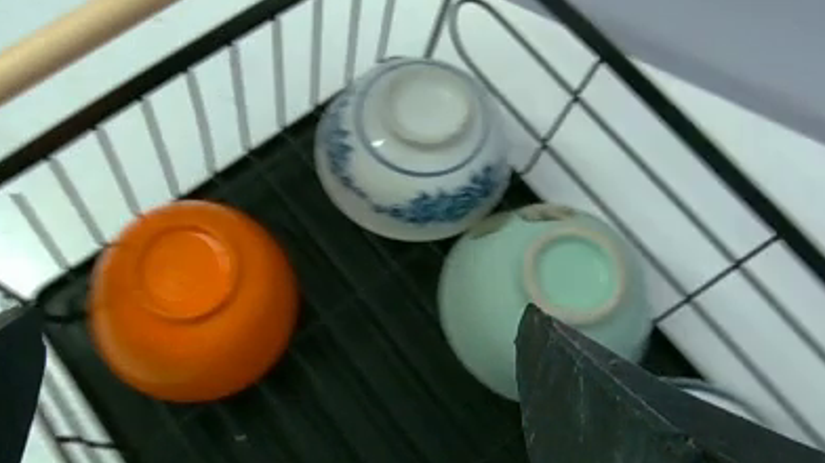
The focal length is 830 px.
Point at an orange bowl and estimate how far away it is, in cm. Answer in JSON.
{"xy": [192, 304], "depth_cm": 42.4}
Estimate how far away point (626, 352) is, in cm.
43.5
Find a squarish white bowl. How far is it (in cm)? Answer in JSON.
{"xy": [411, 137], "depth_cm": 45.5}
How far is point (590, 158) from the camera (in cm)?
57.1
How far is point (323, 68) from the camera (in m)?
0.605
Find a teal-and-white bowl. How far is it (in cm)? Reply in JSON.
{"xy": [556, 257], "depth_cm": 42.8}
